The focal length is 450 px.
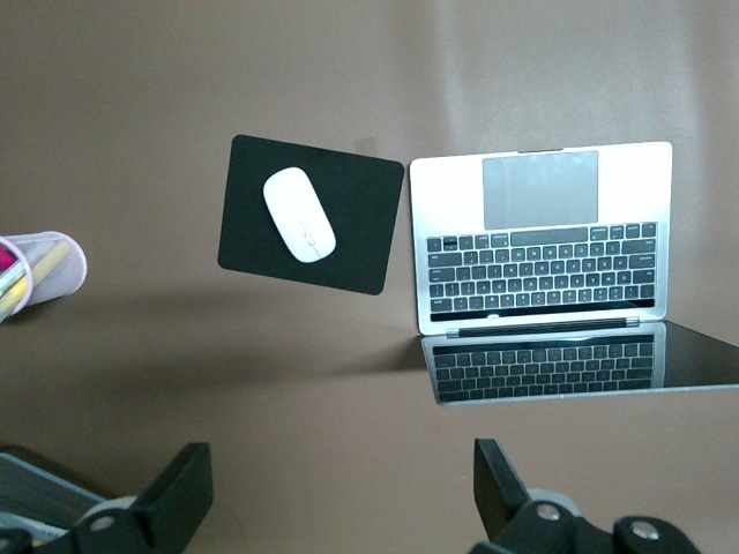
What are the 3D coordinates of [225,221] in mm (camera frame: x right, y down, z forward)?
(-177, -73, 538)

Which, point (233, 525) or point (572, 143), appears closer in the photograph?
point (572, 143)

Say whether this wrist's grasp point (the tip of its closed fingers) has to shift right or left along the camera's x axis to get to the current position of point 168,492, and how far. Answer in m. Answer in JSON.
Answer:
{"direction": "left", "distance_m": 0.044}

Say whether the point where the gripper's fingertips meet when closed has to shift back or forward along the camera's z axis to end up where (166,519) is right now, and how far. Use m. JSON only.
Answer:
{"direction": "back", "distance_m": 0.046}

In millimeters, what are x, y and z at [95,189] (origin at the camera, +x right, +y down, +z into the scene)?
(-336, -112, 537)

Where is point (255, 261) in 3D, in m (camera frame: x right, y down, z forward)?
(-0.143, -0.025, 0.545)

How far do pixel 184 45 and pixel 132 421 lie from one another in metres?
0.472

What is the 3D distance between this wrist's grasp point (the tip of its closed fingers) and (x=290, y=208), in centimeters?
38.9

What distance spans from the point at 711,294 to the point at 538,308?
0.692 ft

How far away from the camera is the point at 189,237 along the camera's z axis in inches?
21.38

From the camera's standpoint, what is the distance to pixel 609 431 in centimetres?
56.9

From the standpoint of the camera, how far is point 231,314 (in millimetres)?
557

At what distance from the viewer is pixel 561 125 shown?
51.1 centimetres

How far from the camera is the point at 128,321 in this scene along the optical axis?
0.562 metres

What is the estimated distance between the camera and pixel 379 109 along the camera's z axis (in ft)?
1.685

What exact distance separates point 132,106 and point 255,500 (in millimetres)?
520

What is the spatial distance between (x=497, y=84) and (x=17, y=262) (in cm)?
55.2

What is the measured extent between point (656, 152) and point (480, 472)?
0.516 metres

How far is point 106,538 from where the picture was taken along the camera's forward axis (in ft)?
0.321

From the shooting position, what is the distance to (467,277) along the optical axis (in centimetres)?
53.7

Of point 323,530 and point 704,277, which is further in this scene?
point 323,530

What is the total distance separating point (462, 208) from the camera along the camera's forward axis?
0.525m

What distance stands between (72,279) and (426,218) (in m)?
0.433

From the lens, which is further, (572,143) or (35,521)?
(35,521)

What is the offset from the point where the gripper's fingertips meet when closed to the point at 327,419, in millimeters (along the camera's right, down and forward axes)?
(-49, 115, 411)
